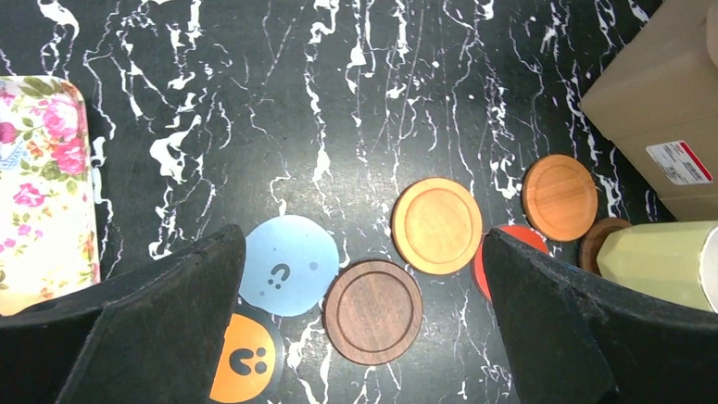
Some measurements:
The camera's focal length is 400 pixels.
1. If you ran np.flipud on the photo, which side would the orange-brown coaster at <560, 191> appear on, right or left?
right
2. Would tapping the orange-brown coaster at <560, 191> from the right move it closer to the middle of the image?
yes
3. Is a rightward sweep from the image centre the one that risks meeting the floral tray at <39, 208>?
no
